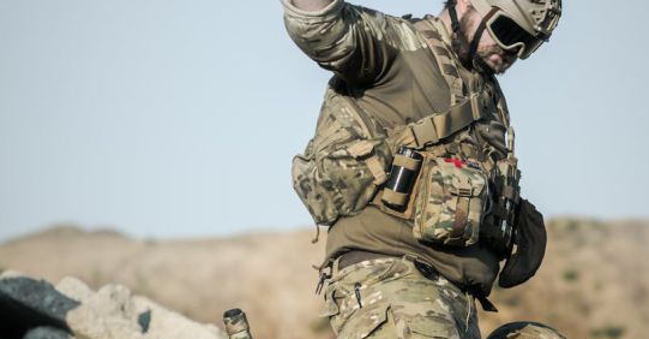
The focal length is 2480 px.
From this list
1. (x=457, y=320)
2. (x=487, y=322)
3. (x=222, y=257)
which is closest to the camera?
(x=457, y=320)

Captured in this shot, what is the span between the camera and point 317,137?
10807mm

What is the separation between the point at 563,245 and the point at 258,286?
202 inches

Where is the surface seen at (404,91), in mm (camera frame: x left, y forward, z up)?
(-342, 10532, 329)

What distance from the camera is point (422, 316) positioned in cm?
989

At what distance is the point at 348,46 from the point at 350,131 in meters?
0.88

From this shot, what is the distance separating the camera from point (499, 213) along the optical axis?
36.2ft

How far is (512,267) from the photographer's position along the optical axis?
1176 cm

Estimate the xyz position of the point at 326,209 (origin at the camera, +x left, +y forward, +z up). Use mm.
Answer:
(-10, 10616, -172)

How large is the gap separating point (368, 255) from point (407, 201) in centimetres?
28

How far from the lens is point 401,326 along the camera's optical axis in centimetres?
987

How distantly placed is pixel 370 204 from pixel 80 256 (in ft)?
111

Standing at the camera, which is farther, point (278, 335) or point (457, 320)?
point (278, 335)

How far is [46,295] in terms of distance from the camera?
16.5m

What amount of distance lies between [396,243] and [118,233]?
128 feet

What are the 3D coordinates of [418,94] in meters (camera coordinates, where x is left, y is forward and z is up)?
(-0.40, 10.54, 0.32)

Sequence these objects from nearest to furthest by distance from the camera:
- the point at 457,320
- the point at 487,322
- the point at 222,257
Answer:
the point at 457,320
the point at 487,322
the point at 222,257

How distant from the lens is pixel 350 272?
1037 cm

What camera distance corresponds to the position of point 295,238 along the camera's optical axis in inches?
1705

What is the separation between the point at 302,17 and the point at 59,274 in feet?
107

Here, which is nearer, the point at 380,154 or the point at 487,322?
the point at 380,154

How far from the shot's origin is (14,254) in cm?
4381
